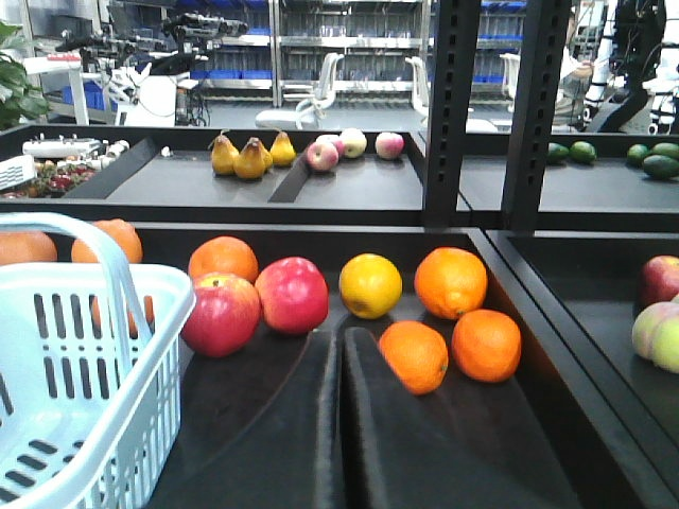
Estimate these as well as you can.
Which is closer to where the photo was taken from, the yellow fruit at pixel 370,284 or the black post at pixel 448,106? yellow fruit
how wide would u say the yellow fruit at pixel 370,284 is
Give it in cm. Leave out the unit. 8.4
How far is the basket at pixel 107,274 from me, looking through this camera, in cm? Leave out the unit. 31.8
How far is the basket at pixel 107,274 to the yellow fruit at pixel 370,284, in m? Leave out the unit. 0.402
